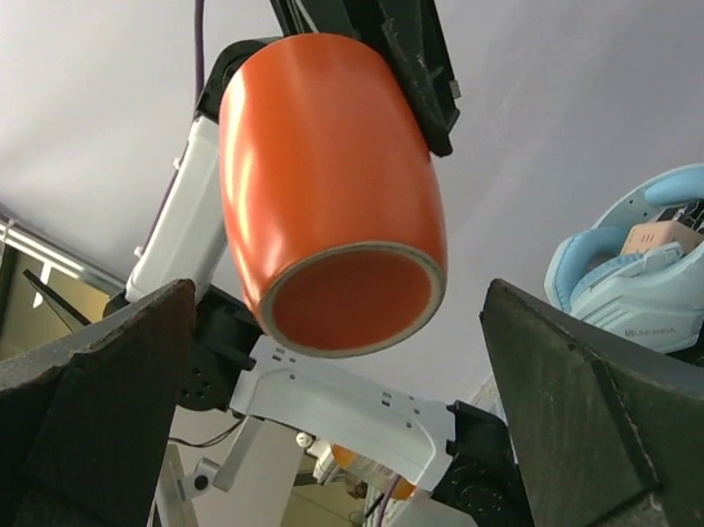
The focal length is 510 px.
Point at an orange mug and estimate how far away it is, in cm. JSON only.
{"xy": [333, 214], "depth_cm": 13.7}
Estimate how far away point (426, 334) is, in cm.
77.6
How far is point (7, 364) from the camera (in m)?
0.083
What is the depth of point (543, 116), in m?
0.628
